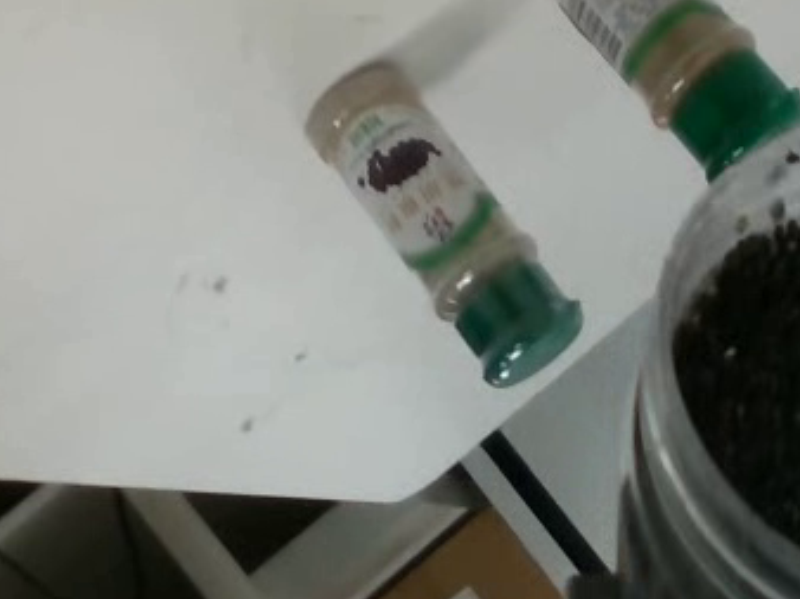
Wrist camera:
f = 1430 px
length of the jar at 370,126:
10.7 cm.
